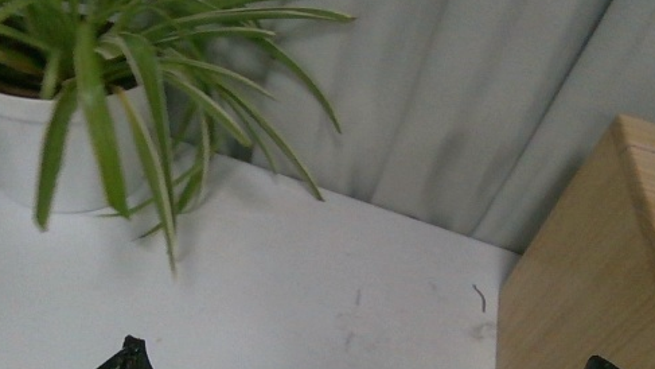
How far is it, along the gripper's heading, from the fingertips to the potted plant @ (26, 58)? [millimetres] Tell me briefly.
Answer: Roughly 372 mm.
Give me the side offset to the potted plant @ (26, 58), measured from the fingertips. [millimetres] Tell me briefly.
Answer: Maybe 238 mm to the left.
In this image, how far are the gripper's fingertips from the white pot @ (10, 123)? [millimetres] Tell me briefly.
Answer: Distance is 400 mm.
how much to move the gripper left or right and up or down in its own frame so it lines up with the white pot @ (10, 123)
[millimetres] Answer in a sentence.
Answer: The gripper should go 236 mm to the left and 58 mm down.
